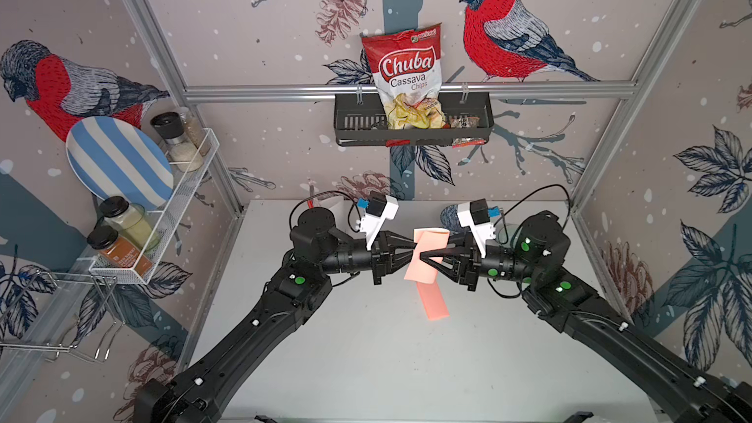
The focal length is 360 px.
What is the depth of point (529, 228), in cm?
54.4
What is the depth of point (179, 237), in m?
0.969
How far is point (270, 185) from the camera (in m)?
1.224
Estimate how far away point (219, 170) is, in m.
1.130
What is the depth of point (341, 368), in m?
0.878
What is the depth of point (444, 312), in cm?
99.0
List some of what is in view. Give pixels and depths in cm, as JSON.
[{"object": "blue striped plate", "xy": [135, 169], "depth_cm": 75.3}, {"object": "black lid spice jar", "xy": [183, 156], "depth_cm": 84.2}, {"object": "green spice jar", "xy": [131, 221], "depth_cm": 65.6}, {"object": "orange spice jar", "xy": [124, 253], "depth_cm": 63.4}, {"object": "white wire shelf rack", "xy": [157, 241], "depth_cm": 72.3}]
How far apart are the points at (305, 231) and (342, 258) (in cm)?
9.0
